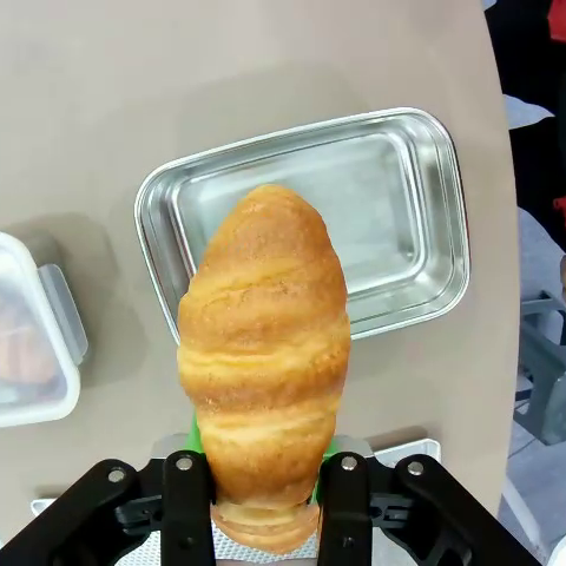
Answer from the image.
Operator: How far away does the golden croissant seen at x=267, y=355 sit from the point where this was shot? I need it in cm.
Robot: Depth: 10.2 cm.
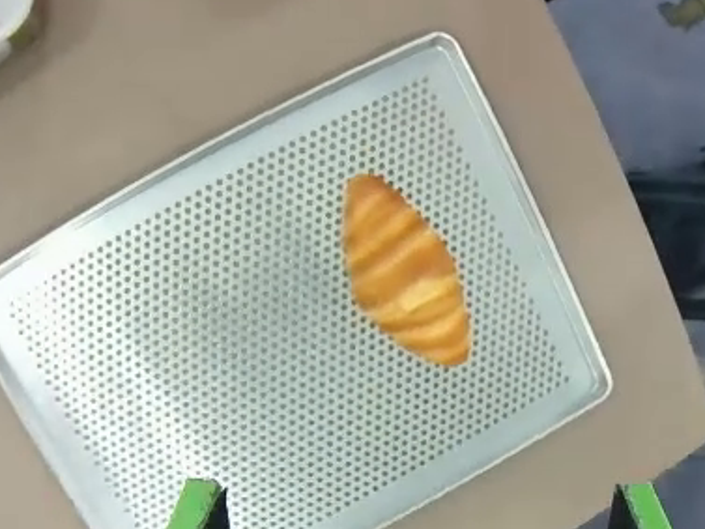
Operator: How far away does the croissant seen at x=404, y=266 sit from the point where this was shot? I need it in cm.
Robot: Depth: 43.6 cm.
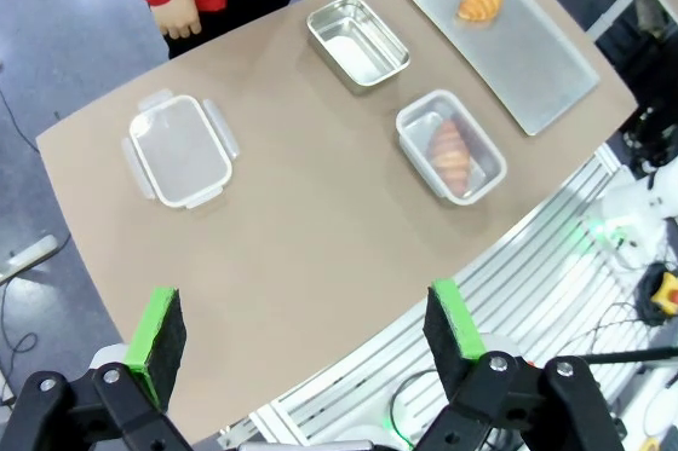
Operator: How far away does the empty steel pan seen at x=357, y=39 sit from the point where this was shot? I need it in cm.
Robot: Depth: 82.8 cm.
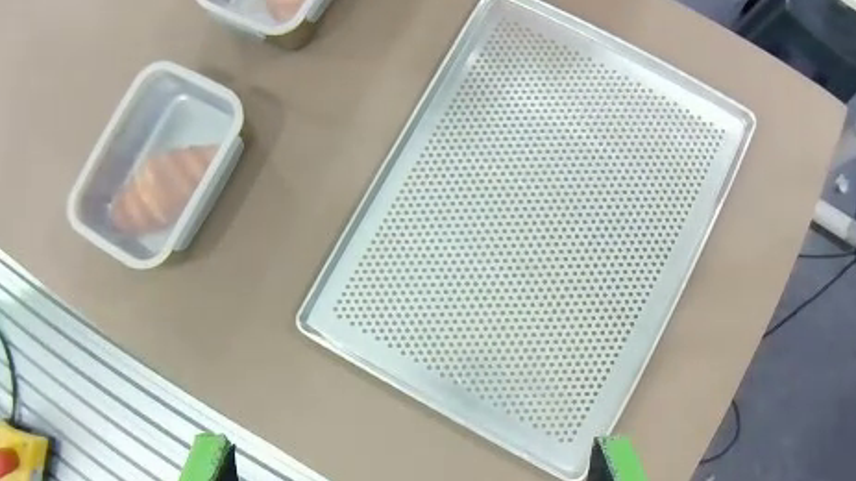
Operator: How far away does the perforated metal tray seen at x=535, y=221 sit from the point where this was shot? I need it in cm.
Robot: Depth: 62.7 cm.
